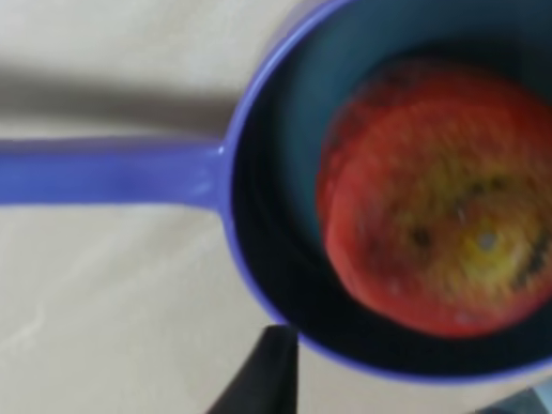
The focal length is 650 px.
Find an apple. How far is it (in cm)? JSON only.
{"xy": [459, 201], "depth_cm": 14.9}
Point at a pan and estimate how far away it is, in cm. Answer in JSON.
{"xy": [301, 33], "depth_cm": 15.6}
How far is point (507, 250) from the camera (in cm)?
15.3
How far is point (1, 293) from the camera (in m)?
0.235
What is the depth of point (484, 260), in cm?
15.3
